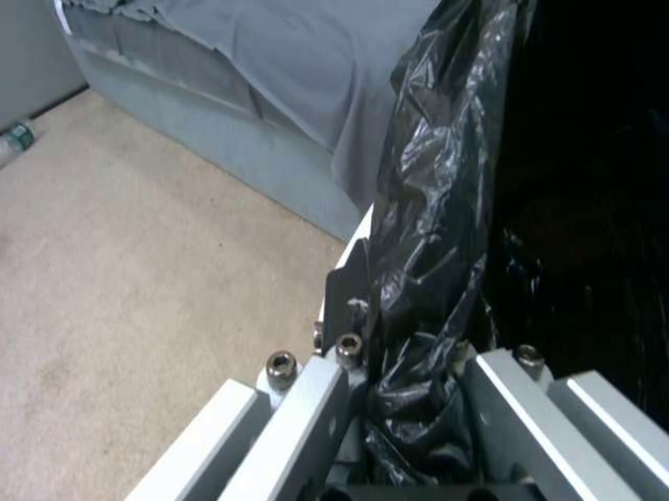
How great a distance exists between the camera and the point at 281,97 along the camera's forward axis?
52.0 centimetres

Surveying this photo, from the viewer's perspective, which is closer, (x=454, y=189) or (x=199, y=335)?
(x=454, y=189)

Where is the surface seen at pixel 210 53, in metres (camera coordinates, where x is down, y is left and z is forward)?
(-0.272, 0.224, 0.607)

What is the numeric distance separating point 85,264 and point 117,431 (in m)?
0.38

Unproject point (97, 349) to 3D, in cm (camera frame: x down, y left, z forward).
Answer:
(12.6, 42.9, 61.0)

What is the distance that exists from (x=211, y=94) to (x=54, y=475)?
541mm

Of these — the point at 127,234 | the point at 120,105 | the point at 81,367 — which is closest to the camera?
the point at 81,367

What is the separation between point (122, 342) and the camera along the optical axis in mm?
610

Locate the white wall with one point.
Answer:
[358, 232]

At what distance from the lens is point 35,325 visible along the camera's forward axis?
671mm

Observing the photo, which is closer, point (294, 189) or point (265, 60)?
point (265, 60)

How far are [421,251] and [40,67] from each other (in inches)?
66.41

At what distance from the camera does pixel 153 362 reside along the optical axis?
57.3 cm

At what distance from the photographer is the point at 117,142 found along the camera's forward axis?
1.05 m

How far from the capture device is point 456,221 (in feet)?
0.31

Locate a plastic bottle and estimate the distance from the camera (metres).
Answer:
(16,136), 1.114 metres

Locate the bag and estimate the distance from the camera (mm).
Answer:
(433,229), 93 mm

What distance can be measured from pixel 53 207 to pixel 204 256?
537 millimetres

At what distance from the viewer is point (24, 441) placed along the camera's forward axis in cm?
53.3

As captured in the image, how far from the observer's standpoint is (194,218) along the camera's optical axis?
0.77 m
